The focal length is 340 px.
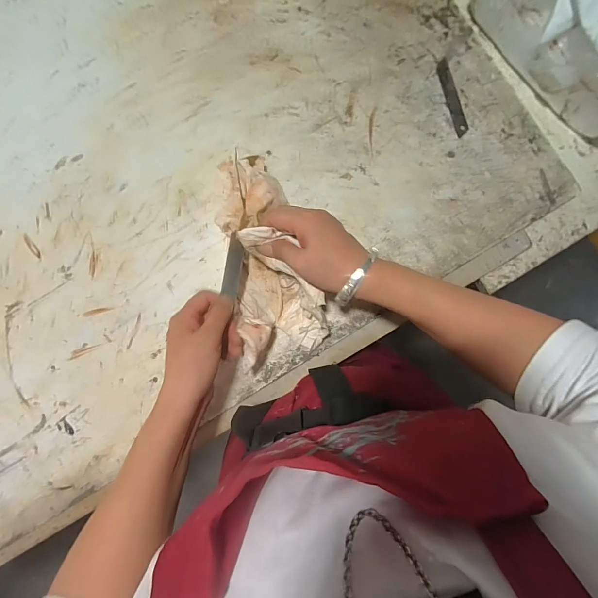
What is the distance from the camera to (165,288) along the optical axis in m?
0.419

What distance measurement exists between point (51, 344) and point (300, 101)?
0.432 meters

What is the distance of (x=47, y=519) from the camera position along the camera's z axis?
16.23 inches

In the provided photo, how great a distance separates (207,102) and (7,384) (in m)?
0.431

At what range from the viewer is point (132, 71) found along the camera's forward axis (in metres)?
0.432

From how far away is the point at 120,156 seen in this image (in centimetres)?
42.7

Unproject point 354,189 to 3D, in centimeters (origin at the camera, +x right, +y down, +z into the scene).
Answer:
(6.9, -13.6, 42.3)

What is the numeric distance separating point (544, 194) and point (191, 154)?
17.37 inches

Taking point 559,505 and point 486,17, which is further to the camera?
point 486,17

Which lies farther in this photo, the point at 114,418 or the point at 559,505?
the point at 114,418

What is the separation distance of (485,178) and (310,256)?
0.871 feet

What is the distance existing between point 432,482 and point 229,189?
0.335 metres

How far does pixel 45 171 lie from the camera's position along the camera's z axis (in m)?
0.428

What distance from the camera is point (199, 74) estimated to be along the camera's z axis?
433 millimetres

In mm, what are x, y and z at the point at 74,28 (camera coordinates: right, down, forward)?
(-290, -349, 438)

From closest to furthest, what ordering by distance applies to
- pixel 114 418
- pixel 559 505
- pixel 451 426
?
pixel 559 505, pixel 451 426, pixel 114 418

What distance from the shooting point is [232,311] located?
1.167 feet

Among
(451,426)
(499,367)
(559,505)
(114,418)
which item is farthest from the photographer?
(114,418)

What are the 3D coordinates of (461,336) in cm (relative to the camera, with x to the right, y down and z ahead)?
(13.7, 3.1, 28.7)

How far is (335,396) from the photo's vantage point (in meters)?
0.307

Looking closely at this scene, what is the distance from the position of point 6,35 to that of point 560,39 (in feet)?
2.208

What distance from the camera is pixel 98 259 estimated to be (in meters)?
0.422

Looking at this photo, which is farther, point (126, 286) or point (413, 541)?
point (126, 286)
